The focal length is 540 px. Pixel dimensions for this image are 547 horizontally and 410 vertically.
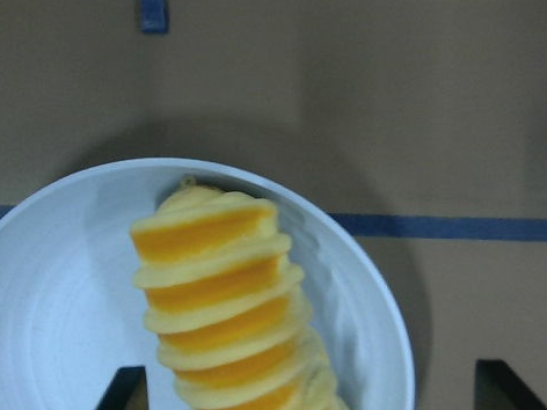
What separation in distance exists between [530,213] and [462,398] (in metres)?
0.101

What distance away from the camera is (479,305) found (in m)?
0.265

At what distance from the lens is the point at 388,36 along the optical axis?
0.771 ft

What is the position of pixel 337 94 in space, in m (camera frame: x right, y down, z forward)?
(0.029, -0.051, 0.242)

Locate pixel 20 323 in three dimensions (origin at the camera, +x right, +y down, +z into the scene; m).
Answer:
(-0.120, 0.056, 0.257)

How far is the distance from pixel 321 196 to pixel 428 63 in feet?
0.254

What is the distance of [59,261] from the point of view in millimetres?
254

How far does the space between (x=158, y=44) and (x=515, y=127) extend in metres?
0.167

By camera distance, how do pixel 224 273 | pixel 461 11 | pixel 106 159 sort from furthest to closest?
1. pixel 106 159
2. pixel 461 11
3. pixel 224 273

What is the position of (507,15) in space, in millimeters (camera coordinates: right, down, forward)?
(103, -83, 231)

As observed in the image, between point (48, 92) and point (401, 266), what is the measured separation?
0.614 ft

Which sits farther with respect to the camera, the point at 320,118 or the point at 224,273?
the point at 320,118

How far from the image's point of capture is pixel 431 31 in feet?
0.767

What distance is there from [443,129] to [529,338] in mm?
114

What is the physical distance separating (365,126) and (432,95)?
33 mm

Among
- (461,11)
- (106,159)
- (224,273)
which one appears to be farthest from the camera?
(106,159)

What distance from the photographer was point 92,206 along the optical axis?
0.242m

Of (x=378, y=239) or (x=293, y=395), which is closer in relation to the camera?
(x=293, y=395)

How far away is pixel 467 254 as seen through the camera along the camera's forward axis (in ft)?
0.848

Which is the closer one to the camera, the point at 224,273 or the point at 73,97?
the point at 224,273

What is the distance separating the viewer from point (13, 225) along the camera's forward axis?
0.232 m

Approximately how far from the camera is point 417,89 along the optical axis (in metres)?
0.240

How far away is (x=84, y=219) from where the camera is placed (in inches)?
9.68
